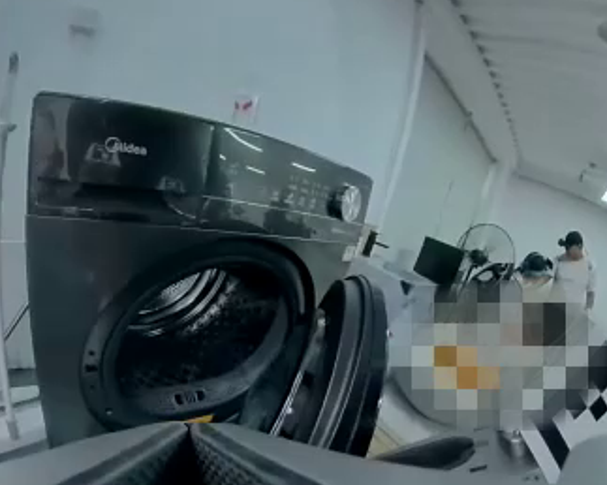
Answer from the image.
Q1. How far is the spot at (6, 277) from where the picture was taken?
A1. 1.8 feet.

Q2. How far from the camera would you say the spot at (284, 29) is?
A2. 4.1 feet.

Q3. What distance is the spot at (376, 202) from the camera at?
A3. 7.2 feet.

Q4. Give me the difference in range between the spot at (420, 339) and the spot at (331, 79), the first being farther.
A4. 2.3 feet.

